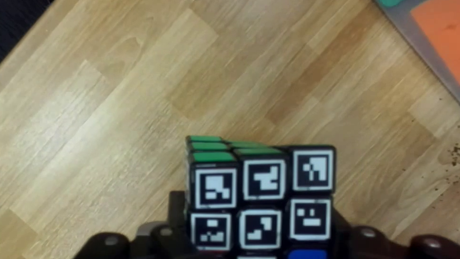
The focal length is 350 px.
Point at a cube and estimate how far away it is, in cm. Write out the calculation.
Position in the image: (265, 160)
Opposite edges: (242, 175), (286, 172)
Apparent size = sqrt((286 - 242)^2 + (175 - 172)^2) = 44 px
Physical size ≈ 1.7 cm
Depth = focal length * physical size / apparent size = 350 * 1.7 / 44 = 13.5 cm
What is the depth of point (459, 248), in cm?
11.5
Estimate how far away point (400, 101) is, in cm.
21.3
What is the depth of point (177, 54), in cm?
21.5
